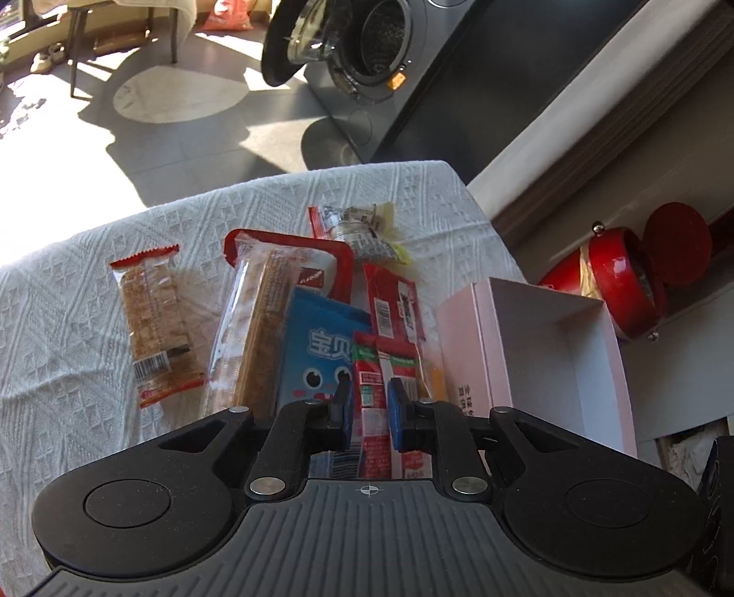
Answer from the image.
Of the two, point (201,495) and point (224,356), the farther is point (224,356).
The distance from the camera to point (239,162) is 95.4 centimeters.
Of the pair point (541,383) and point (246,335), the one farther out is point (541,383).
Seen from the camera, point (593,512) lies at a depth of 4.5 centimeters.
